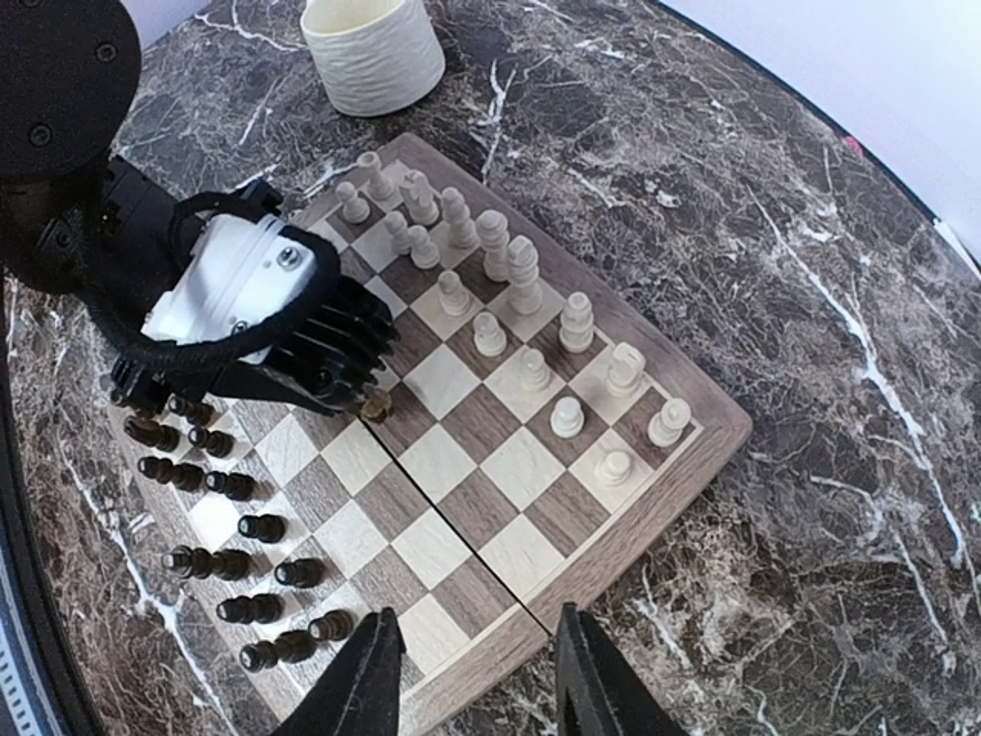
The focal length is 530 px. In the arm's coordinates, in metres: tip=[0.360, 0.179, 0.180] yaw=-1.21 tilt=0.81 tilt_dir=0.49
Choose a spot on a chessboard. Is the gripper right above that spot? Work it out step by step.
Chessboard: pixel (451, 512)
Spot straight below the gripper: (520, 590)
Error right in the picture ≈ -0.033 m
Error up in the picture ≈ 0.038 m
Picture right, in the arm's axes = (cos(yaw), sin(yaw)) = (cos(-1.21), sin(-1.21)) = (0.353, -0.936)
Picture up, in the arm's axes = (-sin(yaw), cos(yaw)) = (0.936, 0.353)
Move = error right × picture right + error up × picture up = -0.033 × (0.353, -0.936) + 0.038 × (0.936, 0.353) = (0.024, 0.044) m
New position = tip + move = (0.360, 0.179) + (0.024, 0.044) = (0.384, 0.223) m
Length of the move = √(0.024² + 0.044²) = 0.050 m
Lined up (within 0.02 m)? 0.050 ≥ 0.02, so no
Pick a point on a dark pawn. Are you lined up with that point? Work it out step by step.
Dark pawn: pixel (267, 528)
Spot straight below the gripper: (520, 590)
Error right in the picture ≈ -0.127 m
Error up in the picture ≈ 0.026 m
Picture right, in the arm's axes = (cos(yaw), sin(yaw)) = (cos(-1.21), sin(-1.21)) = (0.353, -0.936)
Picture up, in the arm's axes = (-sin(yaw), cos(yaw)) = (0.936, 0.353)
Move = error right × picture right + error up × picture up = -0.127 × (0.353, -0.936) + 0.026 × (0.936, 0.353) = (-0.020, 0.128) m
New position = tip + move = (0.360, 0.179) + (-0.020, 0.128) = (0.340, 0.307) m
Length of the move = √((-0.020)² + 0.128²) = 0.130 m
Lined up (within 0.02 m)? 0.130 ≥ 0.02, so no
